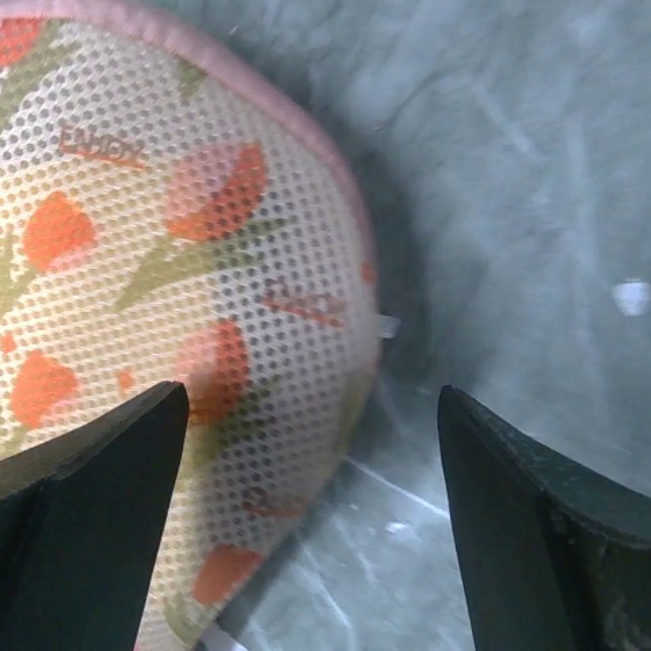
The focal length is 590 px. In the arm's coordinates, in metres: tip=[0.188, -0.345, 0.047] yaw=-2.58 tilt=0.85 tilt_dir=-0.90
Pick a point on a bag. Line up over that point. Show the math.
Bag: pixel (71, 223)
Going straight down, the gripper lands at: (312, 395)
Error right in the picture ~ -0.061 m
Error up in the picture ~ 0.043 m
Picture right, in the arm's axes = (cos(yaw), sin(yaw)) = (cos(-2.58), sin(-2.58)) = (-0.846, -0.533)
Picture up, in the arm's axes = (-sin(yaw), cos(yaw)) = (0.533, -0.846)
Move = error right * picture right + error up * picture up = -0.061 * (-0.846, -0.533) + 0.043 * (0.533, -0.846) = (0.075, -0.004) m
Target = tip + move = (0.188, -0.345) + (0.075, -0.004) = (0.263, -0.349) m
Length of the move = sqrt(0.075**2 + (-0.004)**2) = 0.075 m
Already lined up (within 0.02 m)? 0.075 >= 0.02, so no
